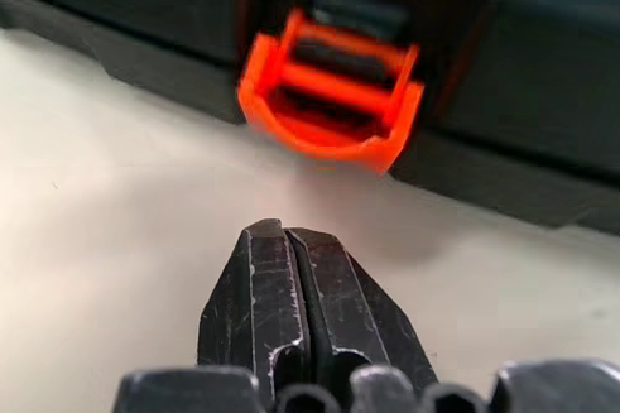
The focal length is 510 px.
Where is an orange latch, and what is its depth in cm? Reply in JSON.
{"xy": [330, 94], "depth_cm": 8.8}
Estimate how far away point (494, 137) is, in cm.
8.8
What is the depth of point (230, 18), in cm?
9.0
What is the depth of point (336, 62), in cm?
8.7
